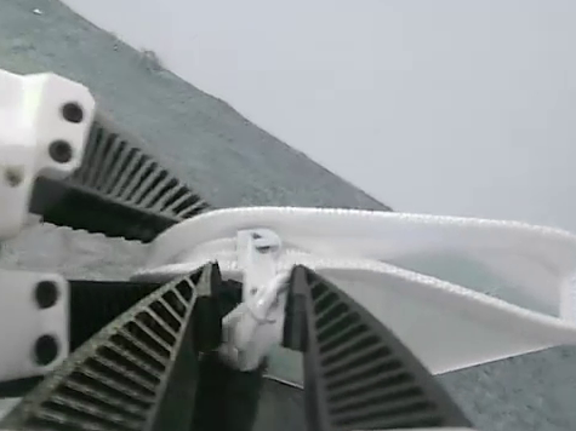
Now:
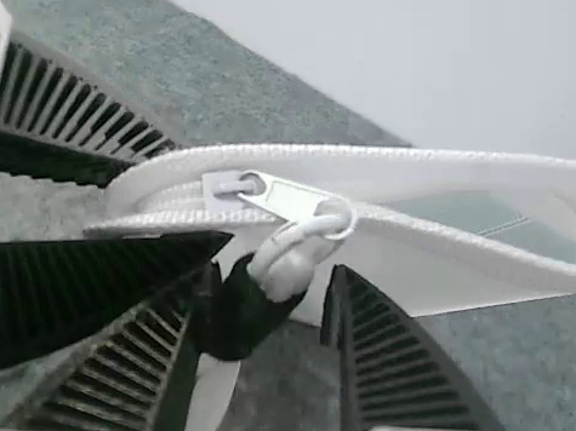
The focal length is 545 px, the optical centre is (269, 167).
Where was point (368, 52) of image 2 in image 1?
[372, 135]
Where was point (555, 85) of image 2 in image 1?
[549, 171]
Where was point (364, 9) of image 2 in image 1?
[369, 95]
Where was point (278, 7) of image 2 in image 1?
[289, 92]
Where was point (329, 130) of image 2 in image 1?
[335, 206]
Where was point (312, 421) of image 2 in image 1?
out of view
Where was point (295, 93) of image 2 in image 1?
[303, 171]
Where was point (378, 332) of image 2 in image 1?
on the gripper
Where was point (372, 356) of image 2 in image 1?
on the gripper
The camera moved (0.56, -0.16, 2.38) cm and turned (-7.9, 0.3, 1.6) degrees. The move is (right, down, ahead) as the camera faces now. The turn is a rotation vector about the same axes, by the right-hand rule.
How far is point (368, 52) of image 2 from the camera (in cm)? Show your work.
In image 1: (372, 135)
Lens distortion: small
With the camera's turn undone = (372, 135) rotated by (7.9, -0.3, -1.6) degrees = (369, 56)
Disparity in y = 56 - 52 = 4 px, too small to triangulate
Estimated depth: about 47.8 cm
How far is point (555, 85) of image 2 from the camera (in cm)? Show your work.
In image 1: (549, 171)
Lens distortion: small
With the camera's turn undone = (549, 171) rotated by (7.9, -0.3, -1.6) degrees = (547, 88)
Disparity in x = 547 - 555 = -8 px, too small to triangulate
Estimated depth: about 40.9 cm
